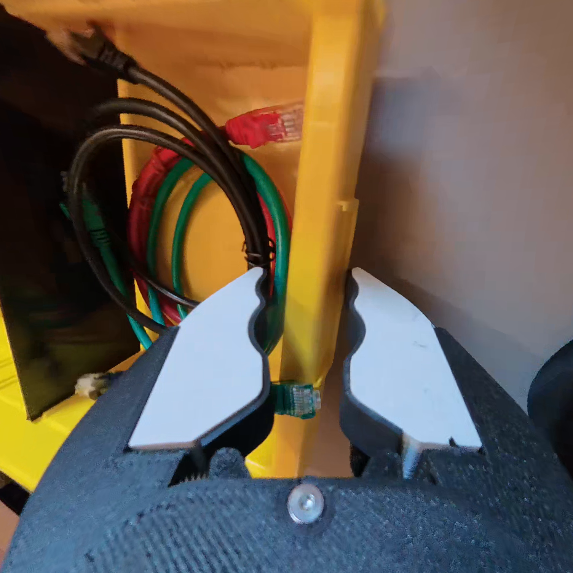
Question: What's the depth to the surface at x=404, y=355?
Options: 0.08 metres | 0.55 metres | 0.29 metres | 0.15 metres
Answer: 0.08 metres

Question: Measure the straight-line distance from the surface at x=361, y=210 to the surface at x=221, y=74.
Options: 0.10 metres | 0.14 metres
Answer: 0.10 metres

Question: Estimate how far from the lens the surface at x=369, y=508 is.
Options: 0.05 metres | 0.03 metres | 0.07 metres
Answer: 0.05 metres

Question: I'd like the distance from the camera to the surface at x=179, y=78.
Options: 0.17 metres | 0.29 metres
Answer: 0.17 metres

Question: Tell me if the surface at x=144, y=266 is nearer to the camera than 0.3 metres.
Options: Yes | No
Answer: Yes

